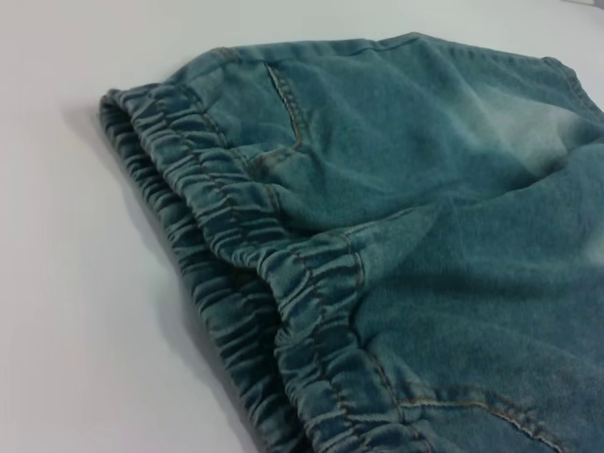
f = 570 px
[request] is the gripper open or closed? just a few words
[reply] can't tell, gripper isn't visible
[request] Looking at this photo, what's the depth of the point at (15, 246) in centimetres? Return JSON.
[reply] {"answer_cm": 21.0}
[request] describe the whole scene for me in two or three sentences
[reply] a pair of blue-green denim pants with a gathered elastic waist lies on a plain white surface. the fabric is rumpled, with faded patches toward the right and brownish stitching around the pockets. the left side of the view is mostly empty white surface.
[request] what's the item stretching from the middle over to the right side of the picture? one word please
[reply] jeans
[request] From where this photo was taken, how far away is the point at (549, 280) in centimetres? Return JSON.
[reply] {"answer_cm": 30.8}
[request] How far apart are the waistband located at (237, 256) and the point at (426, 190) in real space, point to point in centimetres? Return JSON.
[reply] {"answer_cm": 13.9}
